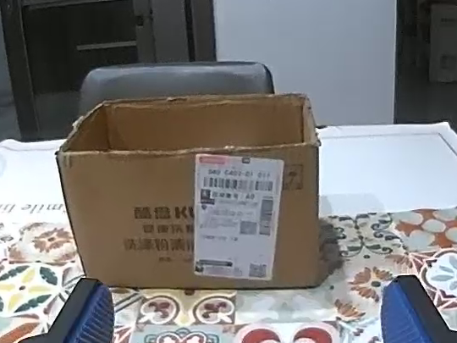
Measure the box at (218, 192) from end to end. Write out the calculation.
Real size ~ 22.8 cm
Edges: (65, 201), (317, 187)
Apparent size = sqrt((317 - 65)**2 + (201 - 187)**2) = 252 px
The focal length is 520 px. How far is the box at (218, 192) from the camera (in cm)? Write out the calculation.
Depth = focal length * real size / apparent size = 520 * 22.8 / 252 = 47.0 cm
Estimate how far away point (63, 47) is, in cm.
356.4
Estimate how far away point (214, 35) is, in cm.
164.4
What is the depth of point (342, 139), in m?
0.836
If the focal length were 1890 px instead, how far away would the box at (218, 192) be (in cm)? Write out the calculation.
Depth = focal length * real size / apparent size = 1890 * 22.8 / 252 = 171.0 cm
